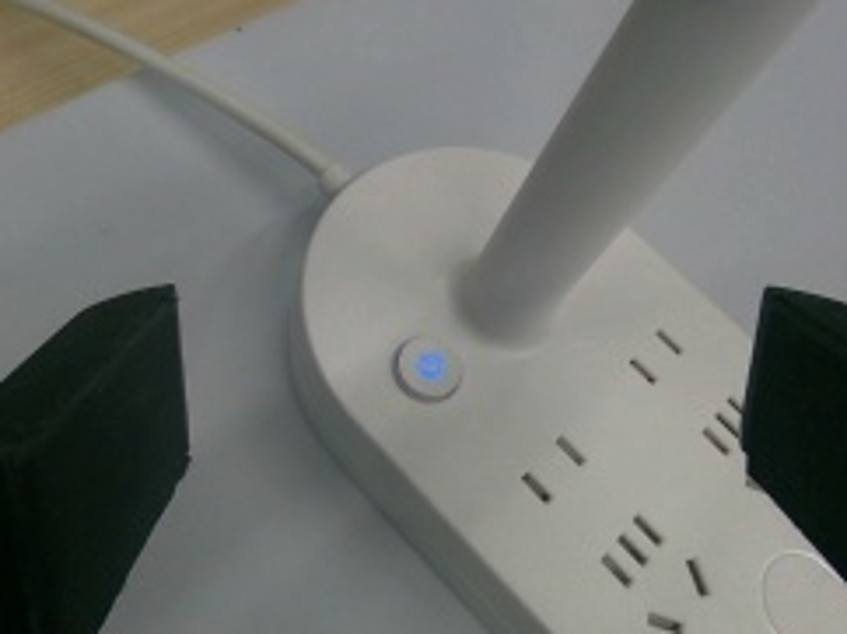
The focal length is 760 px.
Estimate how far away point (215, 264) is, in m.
0.21
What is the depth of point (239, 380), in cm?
20.0
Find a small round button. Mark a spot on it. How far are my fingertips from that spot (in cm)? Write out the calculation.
Where the fingertips would meet: at (460, 331), depth ≈ 11.4 cm
Small round button: at (428, 366), depth ≈ 17.7 cm
Forward = object depth − fingertip depth = 17.7 − 11.4 = 6.3 cm
Right of the fingertips ≈ -0.2 cm
Down from the fingertips ≈ 1.2 cm
Straight-line distance = √(forward² + right² + down²) = √(6.3² + (-0.2)² + 1.2²) = 6.4 cm
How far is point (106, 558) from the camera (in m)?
0.08
